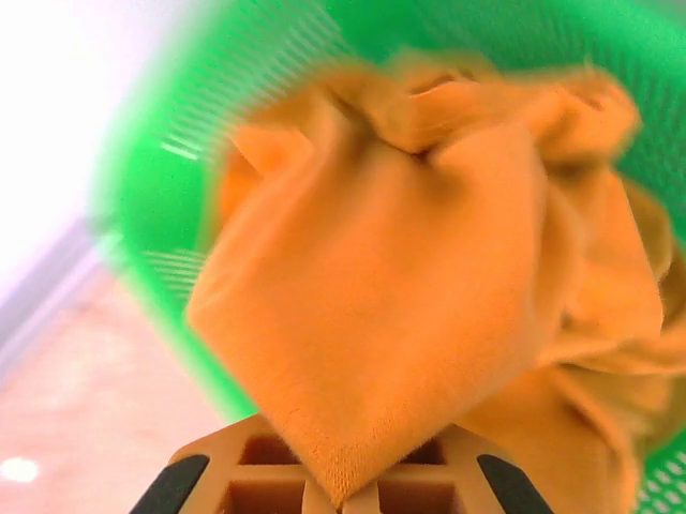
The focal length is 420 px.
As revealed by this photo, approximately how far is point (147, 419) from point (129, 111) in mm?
271

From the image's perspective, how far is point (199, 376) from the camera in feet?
1.115

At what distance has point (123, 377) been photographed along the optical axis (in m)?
0.364

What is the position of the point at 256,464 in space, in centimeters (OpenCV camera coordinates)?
(-1.4, 3.5, 7.1)

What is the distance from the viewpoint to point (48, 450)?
384mm

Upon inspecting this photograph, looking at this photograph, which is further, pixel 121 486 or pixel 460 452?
pixel 121 486

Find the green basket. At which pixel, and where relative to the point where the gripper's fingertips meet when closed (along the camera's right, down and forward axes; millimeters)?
(162, 202), offset (-114, -67, 173)

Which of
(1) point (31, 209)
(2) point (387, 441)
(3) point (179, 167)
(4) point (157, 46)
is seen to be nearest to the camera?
(2) point (387, 441)

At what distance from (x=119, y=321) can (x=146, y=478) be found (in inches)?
5.24

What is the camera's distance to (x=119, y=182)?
0.256 meters

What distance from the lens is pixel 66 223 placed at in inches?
17.10

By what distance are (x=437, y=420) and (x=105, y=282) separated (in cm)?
39.1

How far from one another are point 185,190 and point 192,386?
0.537 feet

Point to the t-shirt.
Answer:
(398, 268)

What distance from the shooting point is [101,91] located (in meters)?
0.348

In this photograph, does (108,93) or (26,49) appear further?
(108,93)

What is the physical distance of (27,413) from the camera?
0.398 meters

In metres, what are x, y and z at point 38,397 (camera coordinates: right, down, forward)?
(-0.285, 0.135, 0.395)

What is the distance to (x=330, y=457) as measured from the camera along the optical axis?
0.059m
